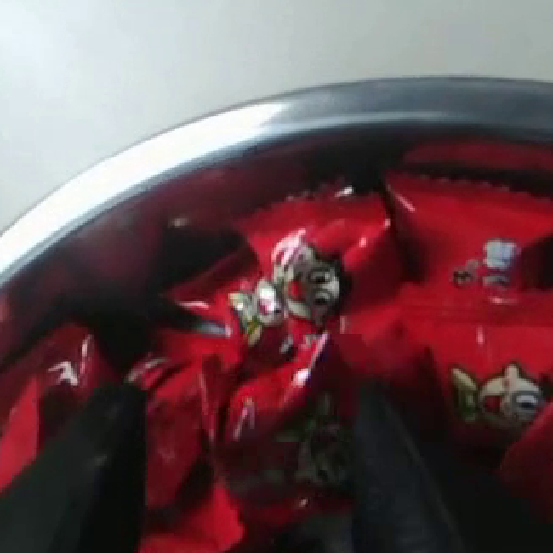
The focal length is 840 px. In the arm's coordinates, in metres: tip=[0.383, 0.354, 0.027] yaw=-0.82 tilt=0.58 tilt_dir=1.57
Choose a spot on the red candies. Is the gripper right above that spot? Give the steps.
Red candies: at (460, 354)
Spot straight below the gripper: (302, 413)
Error right in the image ~ 0.026 m
Error up in the image ~ 0.012 m
Image right, in the arm's axes = (cos(yaw), sin(yaw)) = (cos(-0.82), sin(-0.82)) = (0.682, -0.731)
Image up, in the arm's axes = (-sin(yaw), cos(yaw)) = (0.731, 0.682)
Move = error right * image right + error up * image up = 0.026 * (0.682, -0.731) + 0.012 * (0.731, 0.682) = (0.027, -0.011) m
New position = tip + move = (0.383, 0.354) + (0.027, -0.011) = (0.410, 0.343) m
Length of the move = sqrt(0.027**2 + (-0.011)**2) = 0.029 m
Lined up (within 0.02 m)? 0.029 >= 0.02, so no
